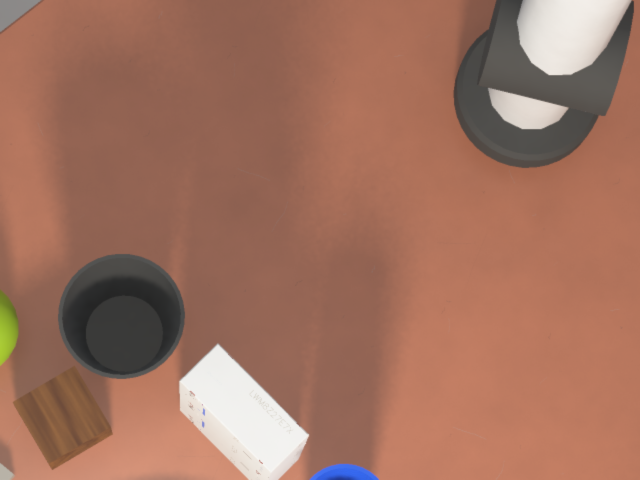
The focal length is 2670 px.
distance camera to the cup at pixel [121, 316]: 2.02 m.
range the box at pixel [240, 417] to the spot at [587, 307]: 0.34 m.
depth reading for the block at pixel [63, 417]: 1.96 m.
